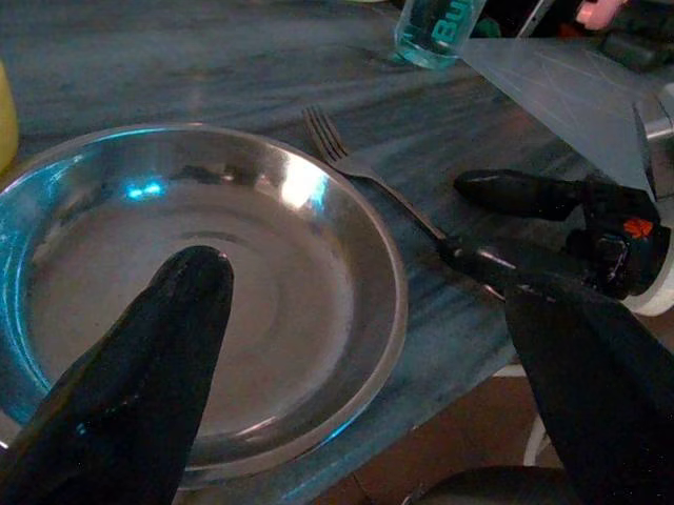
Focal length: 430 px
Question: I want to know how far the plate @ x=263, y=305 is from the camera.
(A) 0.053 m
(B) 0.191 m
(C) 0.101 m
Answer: (B)

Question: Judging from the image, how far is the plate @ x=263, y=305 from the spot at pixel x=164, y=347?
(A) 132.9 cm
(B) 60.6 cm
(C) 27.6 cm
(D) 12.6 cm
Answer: (D)

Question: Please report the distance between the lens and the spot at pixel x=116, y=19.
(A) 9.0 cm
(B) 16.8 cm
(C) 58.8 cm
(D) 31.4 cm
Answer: (D)

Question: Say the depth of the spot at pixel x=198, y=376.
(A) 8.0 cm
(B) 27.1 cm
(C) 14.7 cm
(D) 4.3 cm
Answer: (A)

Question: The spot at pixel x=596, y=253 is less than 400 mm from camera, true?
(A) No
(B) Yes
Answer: (B)

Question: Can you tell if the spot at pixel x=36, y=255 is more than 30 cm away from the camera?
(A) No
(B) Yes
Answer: (A)

